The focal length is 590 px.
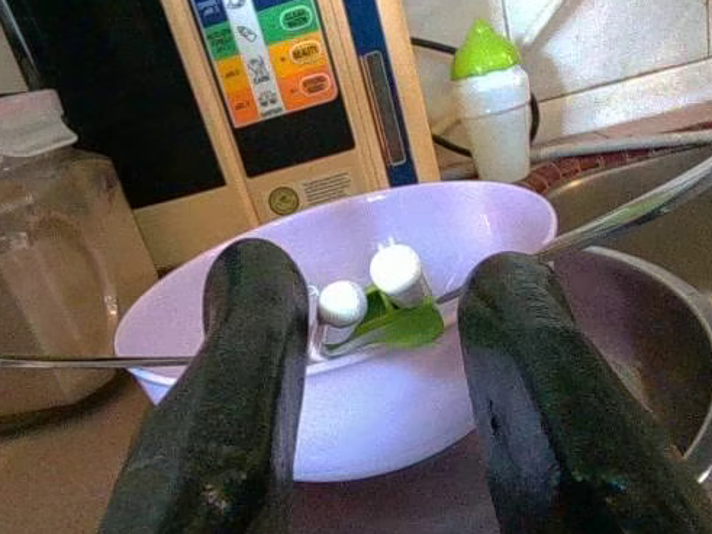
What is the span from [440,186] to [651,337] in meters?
0.098

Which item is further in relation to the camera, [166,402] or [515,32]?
[515,32]

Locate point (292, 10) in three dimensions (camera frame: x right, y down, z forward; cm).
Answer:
(-3.7, -14.8, 33.6)

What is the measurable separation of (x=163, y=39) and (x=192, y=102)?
0.126ft

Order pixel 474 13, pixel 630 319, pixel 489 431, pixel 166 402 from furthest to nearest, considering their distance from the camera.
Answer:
pixel 474 13 > pixel 630 319 > pixel 489 431 > pixel 166 402

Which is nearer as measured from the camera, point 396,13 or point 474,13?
point 396,13

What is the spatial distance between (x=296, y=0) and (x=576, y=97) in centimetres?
28.7

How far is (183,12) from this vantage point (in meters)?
0.336

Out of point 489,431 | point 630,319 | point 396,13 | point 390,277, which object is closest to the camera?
point 489,431

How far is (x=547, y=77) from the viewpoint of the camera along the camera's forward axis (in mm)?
507

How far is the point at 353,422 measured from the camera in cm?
14.1

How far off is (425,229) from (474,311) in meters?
0.151

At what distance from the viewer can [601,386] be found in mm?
67

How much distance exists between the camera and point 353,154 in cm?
36.6

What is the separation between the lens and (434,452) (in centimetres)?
15.9

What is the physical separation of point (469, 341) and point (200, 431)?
0.053m

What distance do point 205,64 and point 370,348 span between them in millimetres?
269

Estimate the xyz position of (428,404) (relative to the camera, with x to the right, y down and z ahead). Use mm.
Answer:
(18, 34, 145)

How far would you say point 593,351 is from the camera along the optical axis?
0.075 meters

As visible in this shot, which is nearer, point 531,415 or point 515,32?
point 531,415

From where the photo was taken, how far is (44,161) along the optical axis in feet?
0.849

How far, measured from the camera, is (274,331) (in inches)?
3.07

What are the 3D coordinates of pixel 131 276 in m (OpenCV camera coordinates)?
(-0.121, 0.005, 0.309)
